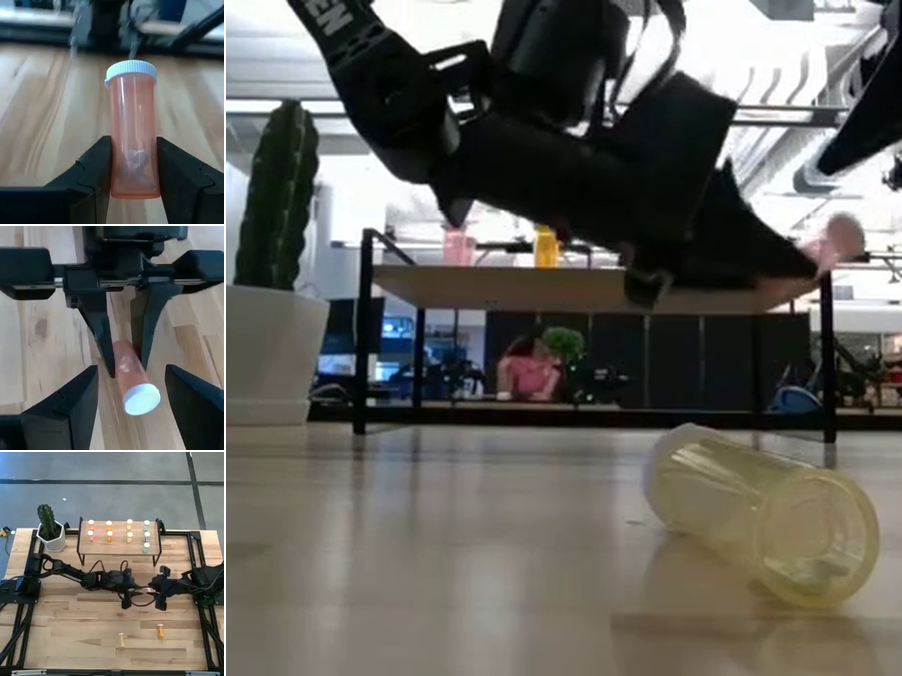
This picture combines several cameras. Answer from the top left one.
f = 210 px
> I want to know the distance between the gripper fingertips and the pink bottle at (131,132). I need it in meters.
About 0.017 meters
